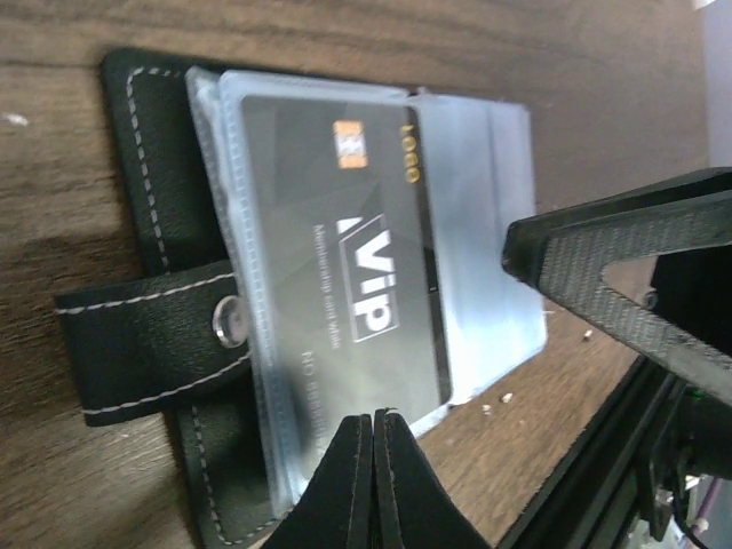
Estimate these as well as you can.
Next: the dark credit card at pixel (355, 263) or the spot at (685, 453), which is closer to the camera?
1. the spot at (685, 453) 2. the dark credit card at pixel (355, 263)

2

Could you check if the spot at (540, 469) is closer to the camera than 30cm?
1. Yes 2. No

1

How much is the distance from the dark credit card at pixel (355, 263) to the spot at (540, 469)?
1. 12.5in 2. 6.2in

2

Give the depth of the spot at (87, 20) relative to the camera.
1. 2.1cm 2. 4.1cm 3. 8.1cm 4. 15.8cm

3

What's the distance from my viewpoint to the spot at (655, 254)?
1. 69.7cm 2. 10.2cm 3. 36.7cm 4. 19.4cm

2

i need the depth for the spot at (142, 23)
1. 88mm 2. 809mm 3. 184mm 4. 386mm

1

